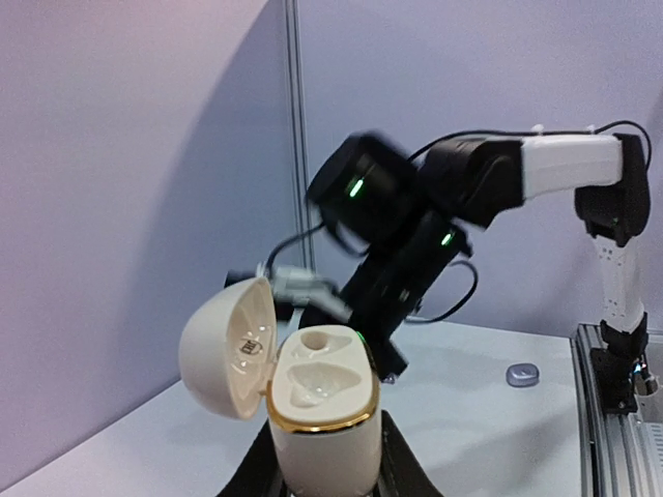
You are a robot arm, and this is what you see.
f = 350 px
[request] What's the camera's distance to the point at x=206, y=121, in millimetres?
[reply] 645 mm
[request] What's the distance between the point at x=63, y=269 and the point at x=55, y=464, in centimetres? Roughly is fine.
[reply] 32 cm
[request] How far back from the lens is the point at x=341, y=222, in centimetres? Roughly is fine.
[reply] 25 cm
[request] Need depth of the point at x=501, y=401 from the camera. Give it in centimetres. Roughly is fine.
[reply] 50 cm
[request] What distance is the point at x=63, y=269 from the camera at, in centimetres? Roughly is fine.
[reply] 42 cm
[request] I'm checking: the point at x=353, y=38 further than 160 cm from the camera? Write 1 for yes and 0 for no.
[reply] 0
